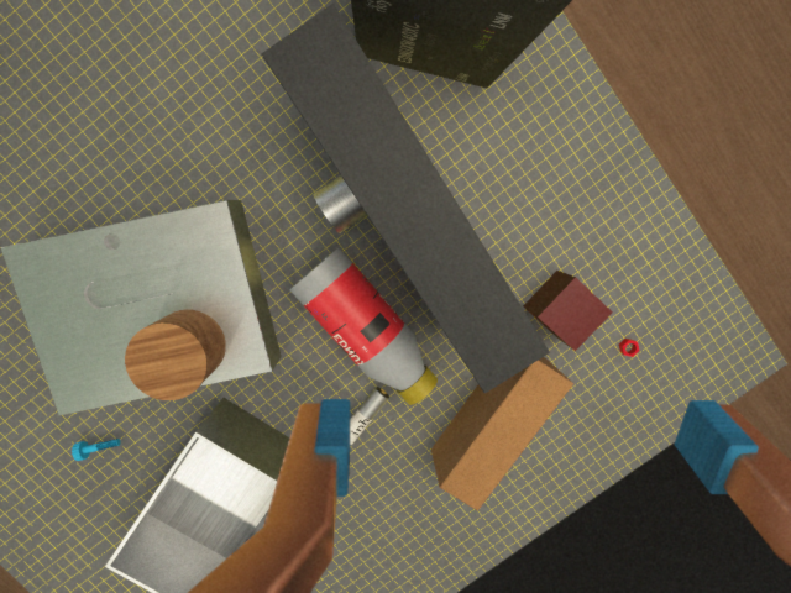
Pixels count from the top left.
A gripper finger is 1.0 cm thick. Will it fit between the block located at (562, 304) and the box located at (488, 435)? yes
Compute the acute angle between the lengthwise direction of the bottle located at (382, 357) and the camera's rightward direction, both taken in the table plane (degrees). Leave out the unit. 50
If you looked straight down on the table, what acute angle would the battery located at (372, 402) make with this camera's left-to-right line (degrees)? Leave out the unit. 52
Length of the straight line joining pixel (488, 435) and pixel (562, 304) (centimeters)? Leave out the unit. 10.8
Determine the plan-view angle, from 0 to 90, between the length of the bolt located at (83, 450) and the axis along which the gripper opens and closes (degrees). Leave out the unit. 15
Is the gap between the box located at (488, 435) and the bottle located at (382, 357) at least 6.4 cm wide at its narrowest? no
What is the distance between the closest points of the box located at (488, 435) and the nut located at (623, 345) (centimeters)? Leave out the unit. 6.0
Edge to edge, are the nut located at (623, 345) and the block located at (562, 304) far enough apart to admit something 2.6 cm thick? yes
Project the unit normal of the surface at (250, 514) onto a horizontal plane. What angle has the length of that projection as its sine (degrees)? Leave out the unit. 0
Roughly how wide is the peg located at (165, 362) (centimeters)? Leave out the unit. 5.1
